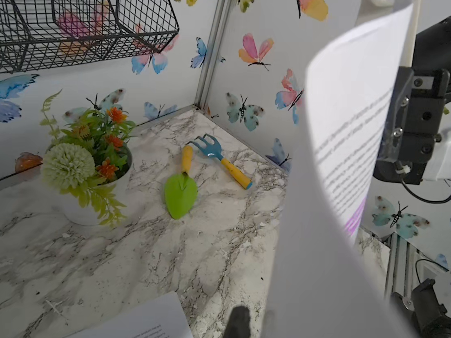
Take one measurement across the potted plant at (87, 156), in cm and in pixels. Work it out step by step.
True size ≈ 19.2 cm
Edge pixels: (87, 108), (88, 224)
Apparent size = sqrt((88 - 87)^2 + (224 - 108)^2) = 116 px
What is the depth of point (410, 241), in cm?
79.6
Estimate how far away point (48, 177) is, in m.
0.38
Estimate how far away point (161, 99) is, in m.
0.81
